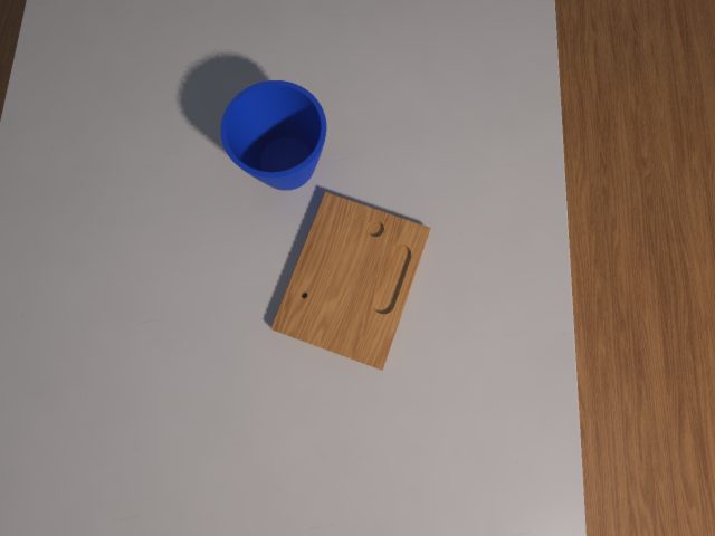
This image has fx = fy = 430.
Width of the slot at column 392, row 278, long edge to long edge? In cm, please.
2.1 centimetres

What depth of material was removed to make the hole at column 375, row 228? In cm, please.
0.4 centimetres

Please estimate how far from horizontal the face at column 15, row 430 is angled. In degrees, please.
0 degrees

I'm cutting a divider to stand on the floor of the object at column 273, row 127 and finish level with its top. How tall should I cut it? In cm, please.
6.3 centimetres

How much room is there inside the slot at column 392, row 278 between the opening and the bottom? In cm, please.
0.4 centimetres

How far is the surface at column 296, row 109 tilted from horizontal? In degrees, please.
77 degrees

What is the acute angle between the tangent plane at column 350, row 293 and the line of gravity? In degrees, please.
90 degrees

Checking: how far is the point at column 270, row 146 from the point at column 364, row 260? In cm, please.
14.7 centimetres

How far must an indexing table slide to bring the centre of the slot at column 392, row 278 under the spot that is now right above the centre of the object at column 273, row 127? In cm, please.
15.4 centimetres

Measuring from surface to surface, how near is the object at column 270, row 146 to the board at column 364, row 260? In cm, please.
2.0 centimetres

